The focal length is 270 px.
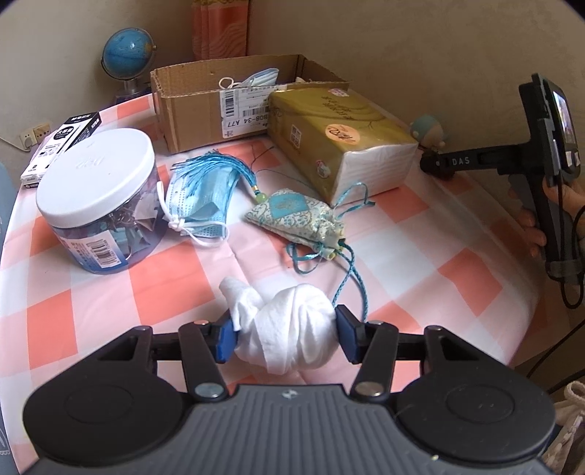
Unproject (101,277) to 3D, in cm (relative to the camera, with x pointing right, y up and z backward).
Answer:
(-14.4, -2.5, -17.2)

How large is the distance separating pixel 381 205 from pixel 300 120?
0.361ft

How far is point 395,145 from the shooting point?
21.1 centimetres

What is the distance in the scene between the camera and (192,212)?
18.4 centimetres

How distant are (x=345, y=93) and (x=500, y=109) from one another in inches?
8.29

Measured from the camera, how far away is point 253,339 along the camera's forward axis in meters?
0.12

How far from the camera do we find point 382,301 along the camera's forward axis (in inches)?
7.22

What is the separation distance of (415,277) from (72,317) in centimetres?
26.6

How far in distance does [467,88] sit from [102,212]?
16.76 inches

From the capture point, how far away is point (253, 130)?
0.942ft

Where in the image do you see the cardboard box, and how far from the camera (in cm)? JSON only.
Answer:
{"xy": [205, 106], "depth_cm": 23.6}

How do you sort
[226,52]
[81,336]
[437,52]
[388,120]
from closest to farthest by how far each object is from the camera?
1. [81,336]
2. [388,120]
3. [437,52]
4. [226,52]

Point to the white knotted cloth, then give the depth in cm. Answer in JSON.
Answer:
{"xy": [283, 331], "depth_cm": 12.1}

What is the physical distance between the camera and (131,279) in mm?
175

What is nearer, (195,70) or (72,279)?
(72,279)

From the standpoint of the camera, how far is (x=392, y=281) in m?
0.20

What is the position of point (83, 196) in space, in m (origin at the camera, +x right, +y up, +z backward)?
(-0.126, 0.030, -0.130)

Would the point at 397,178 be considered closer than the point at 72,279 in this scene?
No

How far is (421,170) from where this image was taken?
0.30 m
